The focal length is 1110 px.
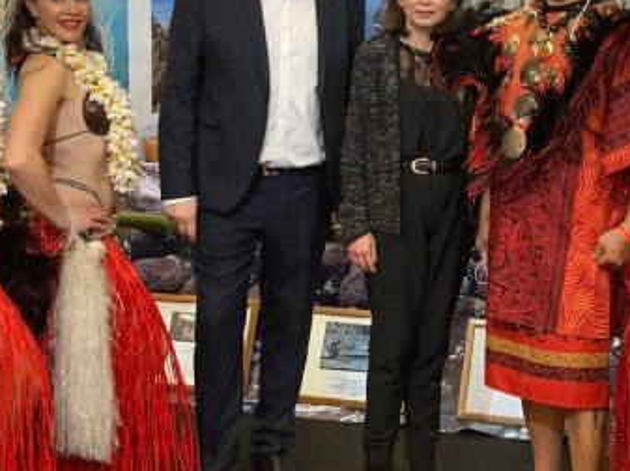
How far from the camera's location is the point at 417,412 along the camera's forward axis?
317 centimetres

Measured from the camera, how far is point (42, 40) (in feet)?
9.55

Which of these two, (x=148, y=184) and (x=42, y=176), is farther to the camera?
(x=148, y=184)

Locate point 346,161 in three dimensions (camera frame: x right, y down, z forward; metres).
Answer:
(0.09, -0.20, 3.00)

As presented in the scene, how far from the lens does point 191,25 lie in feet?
9.92

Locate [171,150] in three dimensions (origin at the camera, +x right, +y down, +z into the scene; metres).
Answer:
(-0.39, -0.24, 3.07)

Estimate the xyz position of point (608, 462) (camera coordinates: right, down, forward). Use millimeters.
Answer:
(885, 682, 3339)

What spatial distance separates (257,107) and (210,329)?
0.65m

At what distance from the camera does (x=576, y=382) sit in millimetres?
2817

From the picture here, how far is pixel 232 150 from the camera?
3.05m

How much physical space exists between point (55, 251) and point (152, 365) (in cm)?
41

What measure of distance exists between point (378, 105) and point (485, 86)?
0.95 feet

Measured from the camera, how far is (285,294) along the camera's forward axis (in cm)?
324

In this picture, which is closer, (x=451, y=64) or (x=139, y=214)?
(x=451, y=64)

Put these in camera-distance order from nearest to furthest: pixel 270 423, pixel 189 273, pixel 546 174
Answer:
1. pixel 546 174
2. pixel 270 423
3. pixel 189 273

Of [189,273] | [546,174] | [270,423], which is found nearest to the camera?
[546,174]

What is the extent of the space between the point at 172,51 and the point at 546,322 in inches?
49.0

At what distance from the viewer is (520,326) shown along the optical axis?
9.49 feet

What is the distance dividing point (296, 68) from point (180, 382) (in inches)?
36.4

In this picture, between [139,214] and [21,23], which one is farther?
[139,214]

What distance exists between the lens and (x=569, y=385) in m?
2.82

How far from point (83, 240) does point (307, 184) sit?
2.04 ft

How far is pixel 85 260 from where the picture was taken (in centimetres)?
293
